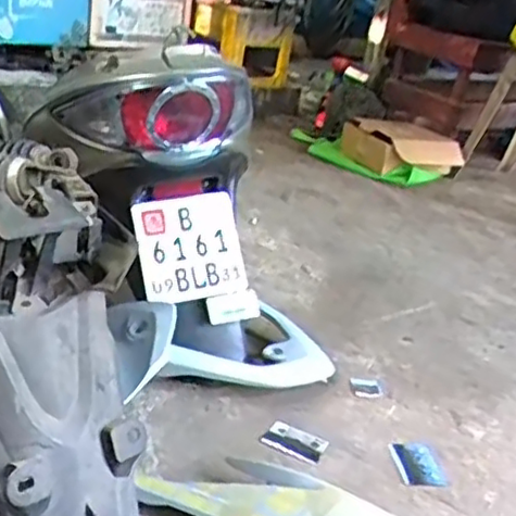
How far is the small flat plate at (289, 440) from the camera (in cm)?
107.1
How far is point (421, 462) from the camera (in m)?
1.04
